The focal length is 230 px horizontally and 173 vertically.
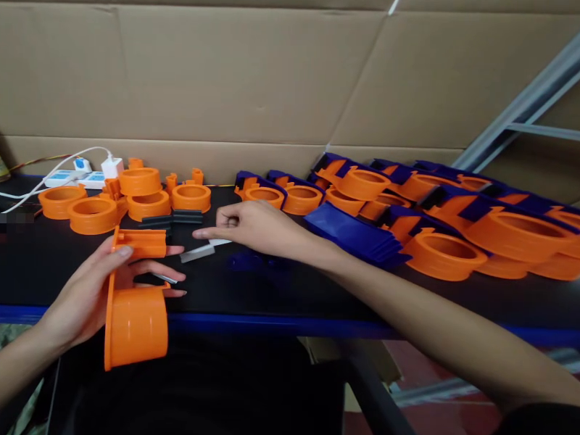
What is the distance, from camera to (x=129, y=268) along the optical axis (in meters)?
0.229

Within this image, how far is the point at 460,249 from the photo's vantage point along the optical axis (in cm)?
46.6

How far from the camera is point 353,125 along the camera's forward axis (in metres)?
0.533

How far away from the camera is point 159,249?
0.232 metres

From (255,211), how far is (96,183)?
363 millimetres

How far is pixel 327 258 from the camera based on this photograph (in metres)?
0.267

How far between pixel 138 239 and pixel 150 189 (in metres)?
0.182

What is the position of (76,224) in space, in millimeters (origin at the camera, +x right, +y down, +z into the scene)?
(-319, 21, 275)

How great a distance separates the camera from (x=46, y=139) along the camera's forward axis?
333mm

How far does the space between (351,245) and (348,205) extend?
0.476ft

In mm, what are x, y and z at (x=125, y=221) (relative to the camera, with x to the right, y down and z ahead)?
(-284, 16, 352)

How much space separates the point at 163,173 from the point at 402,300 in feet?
1.561

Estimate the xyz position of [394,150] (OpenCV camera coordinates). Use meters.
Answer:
(0.214, -0.197, 0.614)

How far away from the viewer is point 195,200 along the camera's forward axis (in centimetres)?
40.2

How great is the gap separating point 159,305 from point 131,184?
27.8cm

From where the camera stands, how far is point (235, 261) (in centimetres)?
32.2

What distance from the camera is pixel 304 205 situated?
19.67 inches

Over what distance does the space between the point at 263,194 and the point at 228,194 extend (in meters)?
0.131
